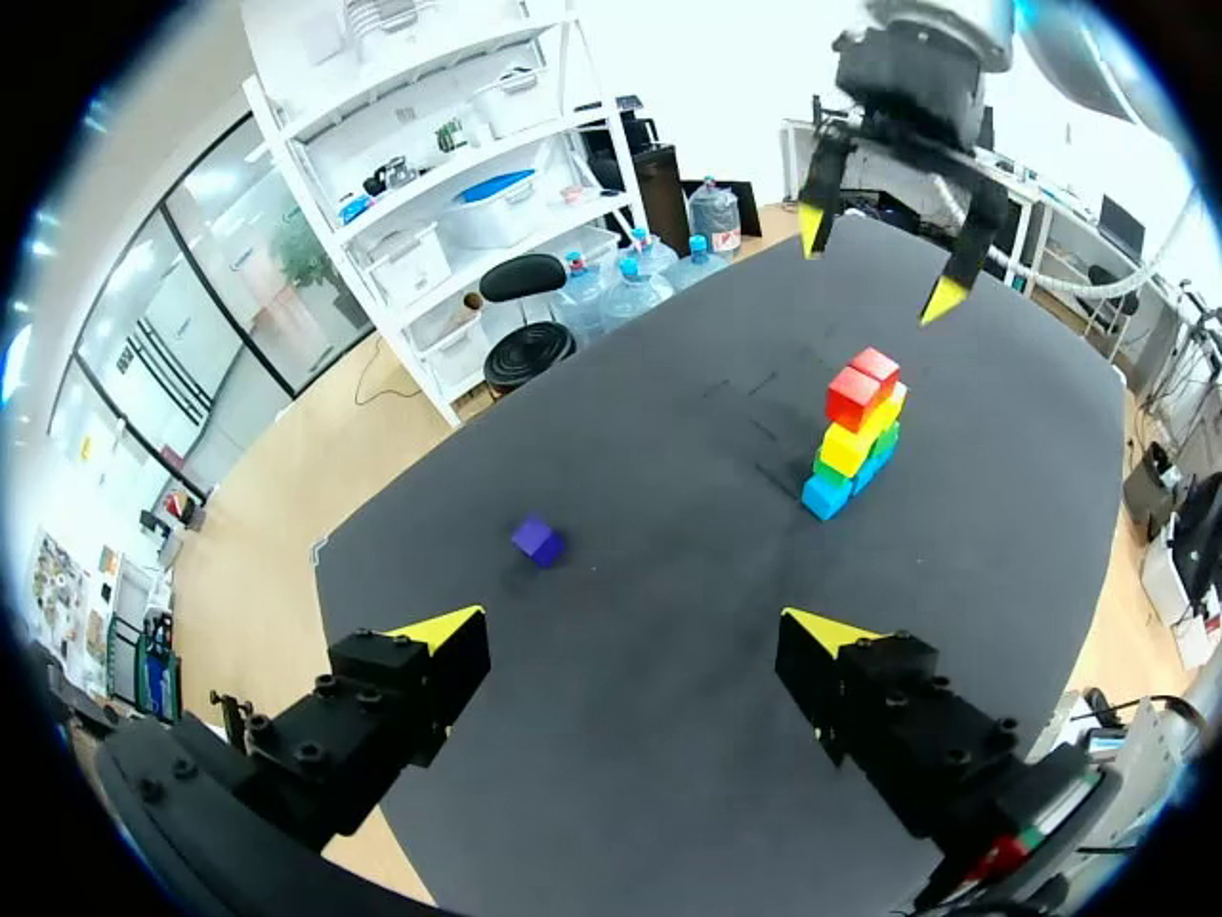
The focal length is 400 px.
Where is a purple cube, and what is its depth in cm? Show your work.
Location: (541, 543)
Endpoints: (521, 525), (557, 557)
Size in pixels = √((557 − 521)² + (557 − 525)²) = 48 px
Actual size ≈ 4.2 cm
Depth = focal length × actual size ÷ size in pixels = 400 × 4.2 ÷ 48 = 35.0 cm
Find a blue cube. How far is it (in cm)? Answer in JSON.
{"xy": [825, 497], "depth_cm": 29.8}
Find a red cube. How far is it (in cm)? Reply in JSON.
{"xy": [854, 392], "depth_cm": 24.1}
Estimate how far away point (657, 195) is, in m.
1.57
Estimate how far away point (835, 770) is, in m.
0.20
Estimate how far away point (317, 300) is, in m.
2.14
